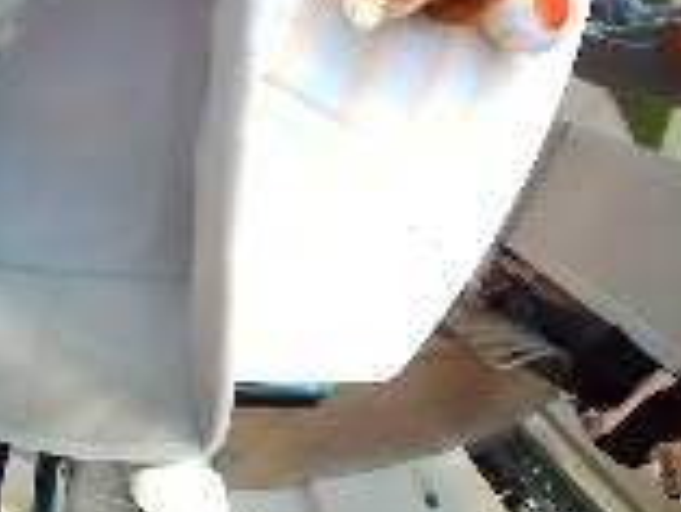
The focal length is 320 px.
1. Does the point at [253, 275] sit beyond the 14 centimetres mark from the camera?
yes
2. Depth to the point at [340, 318], please. A rough figure will do. Don't use digits.
thirty-nine centimetres
3. When you look at this photo, can you tell me which of the two, the point at [275, 175] or the point at [19, 6], is positioned farther away from the camera that took it?
the point at [275, 175]
4. Is the point at [540, 223] nearer than 70 centimetres to the camera or not?
no
5. How far apart, point to point, are the point at [253, 275] and the point at [470, 84]? A rough figure will do. Don't use digits.
twenty-eight centimetres
